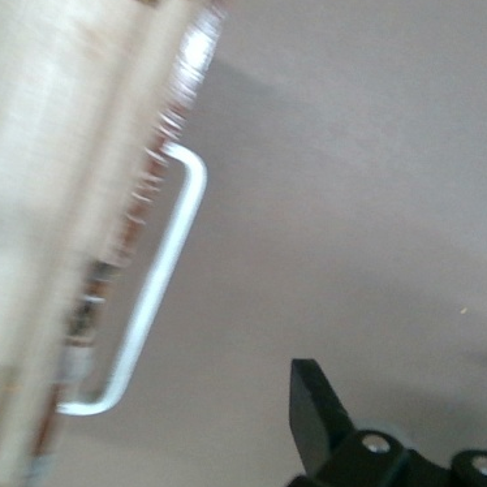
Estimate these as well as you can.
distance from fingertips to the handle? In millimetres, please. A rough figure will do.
272mm

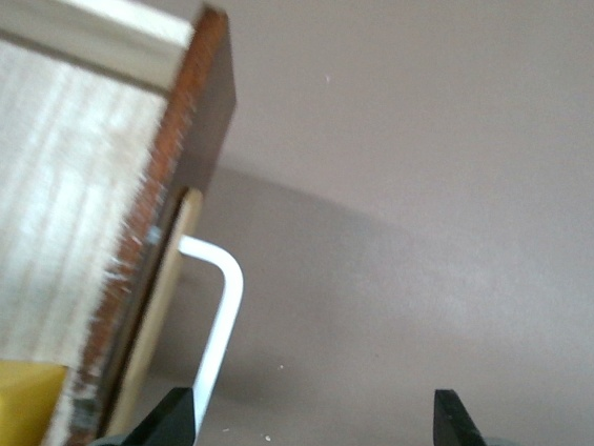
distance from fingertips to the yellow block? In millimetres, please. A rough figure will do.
123mm

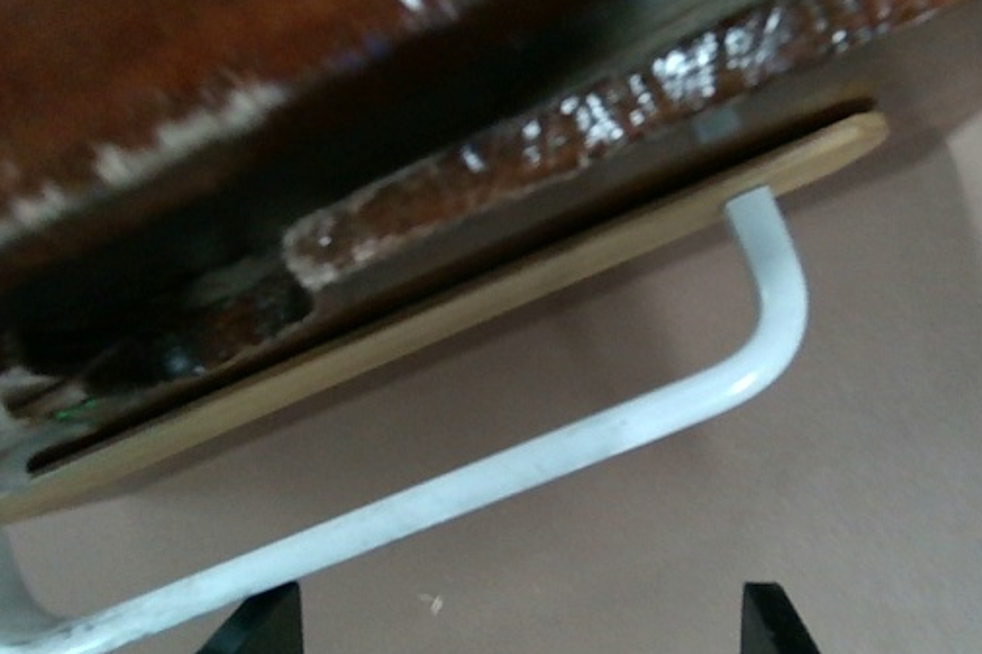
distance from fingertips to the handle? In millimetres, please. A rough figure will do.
97mm

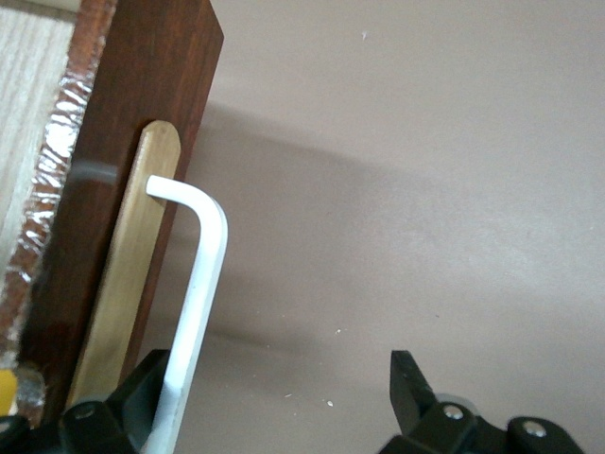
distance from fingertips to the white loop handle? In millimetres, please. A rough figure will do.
77mm

